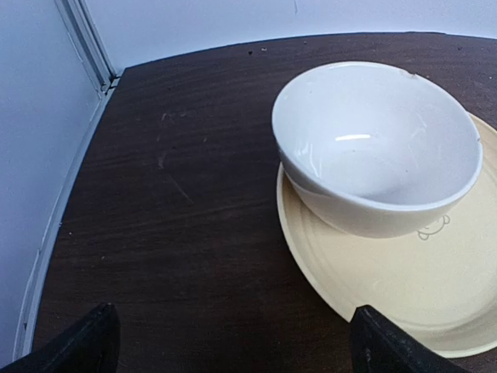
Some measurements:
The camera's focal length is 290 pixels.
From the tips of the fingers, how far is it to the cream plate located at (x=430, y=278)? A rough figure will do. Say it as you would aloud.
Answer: twelve centimetres
